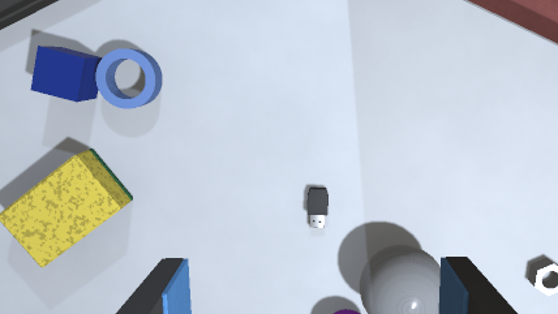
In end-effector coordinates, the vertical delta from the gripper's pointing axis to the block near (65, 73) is 5 cm up.
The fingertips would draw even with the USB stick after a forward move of 28 cm.
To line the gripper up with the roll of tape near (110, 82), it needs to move 16 cm left.
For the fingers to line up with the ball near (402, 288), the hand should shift 7 cm right.
